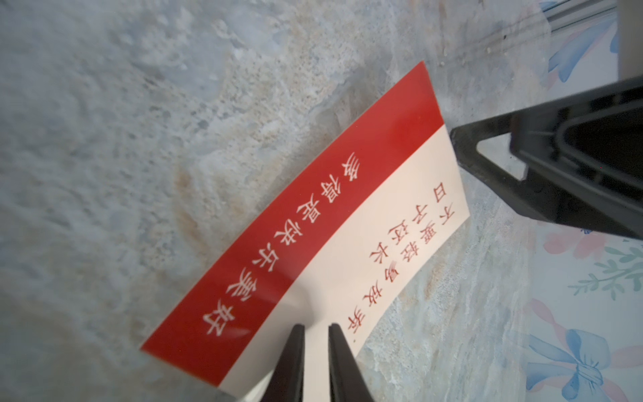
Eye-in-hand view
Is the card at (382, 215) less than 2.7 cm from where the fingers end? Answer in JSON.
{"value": false}
